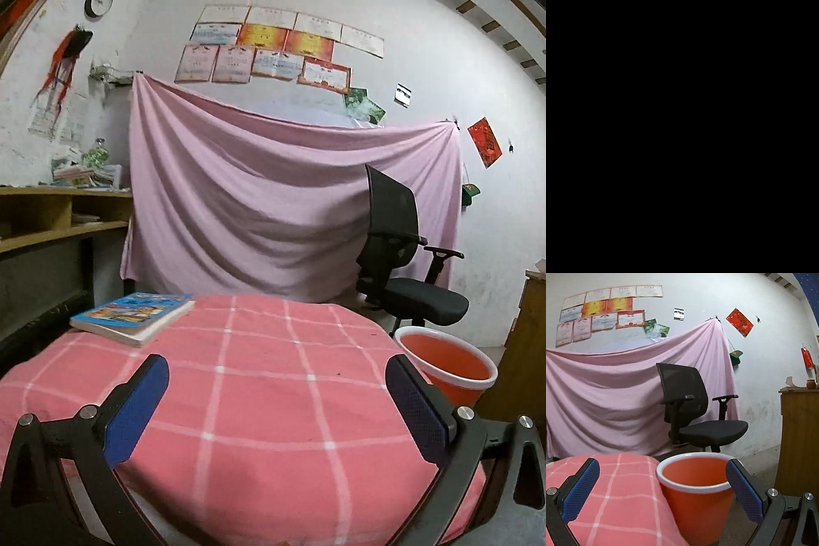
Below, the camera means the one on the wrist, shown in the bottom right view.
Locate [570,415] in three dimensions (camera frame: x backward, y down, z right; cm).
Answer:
(-100.3, 4.4, -91.8)

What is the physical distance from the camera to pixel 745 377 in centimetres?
156.2

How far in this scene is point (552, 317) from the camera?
3.115ft

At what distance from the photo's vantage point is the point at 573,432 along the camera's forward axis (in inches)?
39.85

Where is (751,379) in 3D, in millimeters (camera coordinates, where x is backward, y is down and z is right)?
(-1588, -349, 802)

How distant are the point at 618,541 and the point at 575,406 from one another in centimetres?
121.6

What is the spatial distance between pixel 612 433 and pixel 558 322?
1349 millimetres

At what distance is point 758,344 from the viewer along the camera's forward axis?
5.361ft

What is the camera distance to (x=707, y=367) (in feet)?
4.530

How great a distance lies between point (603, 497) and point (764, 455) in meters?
1.758

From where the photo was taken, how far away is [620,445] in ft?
3.749

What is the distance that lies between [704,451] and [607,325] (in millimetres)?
1411

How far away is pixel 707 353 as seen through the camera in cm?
138.9

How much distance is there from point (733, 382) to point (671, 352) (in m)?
0.643

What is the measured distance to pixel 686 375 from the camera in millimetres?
1227

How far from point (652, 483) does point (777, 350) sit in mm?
2290

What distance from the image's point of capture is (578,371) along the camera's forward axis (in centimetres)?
104.1

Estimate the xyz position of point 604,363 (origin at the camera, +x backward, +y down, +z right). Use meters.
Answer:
(-1.121, -0.400, -0.647)

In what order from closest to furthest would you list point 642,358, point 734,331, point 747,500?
point 747,500 → point 642,358 → point 734,331

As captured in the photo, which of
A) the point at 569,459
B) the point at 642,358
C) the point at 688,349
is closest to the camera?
the point at 569,459

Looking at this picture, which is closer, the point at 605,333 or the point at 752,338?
the point at 605,333

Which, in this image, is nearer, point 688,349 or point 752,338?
point 688,349

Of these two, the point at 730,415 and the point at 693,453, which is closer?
the point at 693,453
